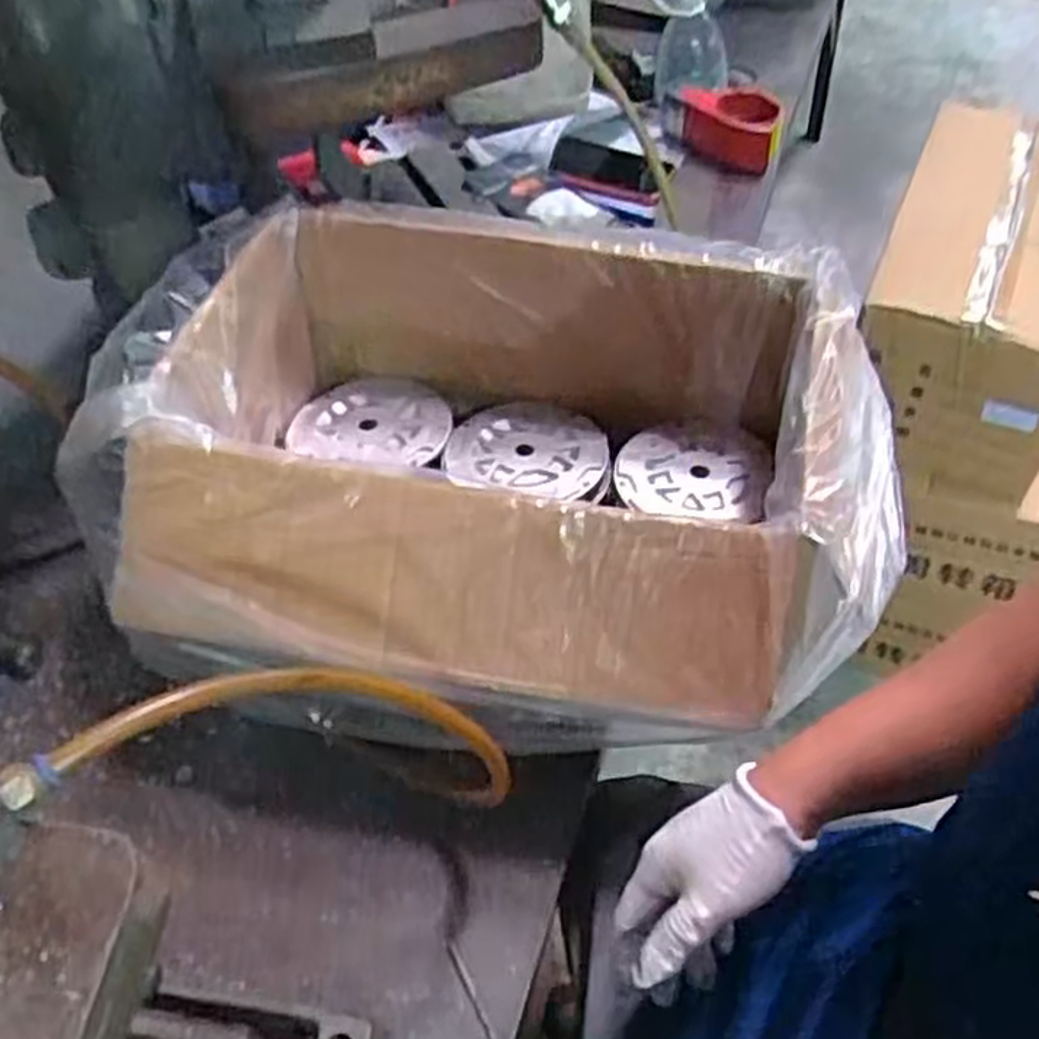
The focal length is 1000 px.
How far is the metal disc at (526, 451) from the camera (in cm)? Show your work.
Opposite edges: (450, 435), (610, 461)
Physical span ≈ 13.7 cm
Apparent span = sqrt((610 - 450)^2 + (461 - 435)^2) = 162 px
Depth = focal length * physical span / apparent span = 1000 * 13.7 / 162 = 84.6 cm
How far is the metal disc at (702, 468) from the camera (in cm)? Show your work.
Opposite edges: (612, 464), (771, 479)
Physical span ≈ 13.4 cm
Apparent span = sqrt((771 - 612)^2 + (479 - 464)^2) = 160 px
Depth = focal length * physical span / apparent span = 1000 * 13.4 / 160 = 83.8 cm
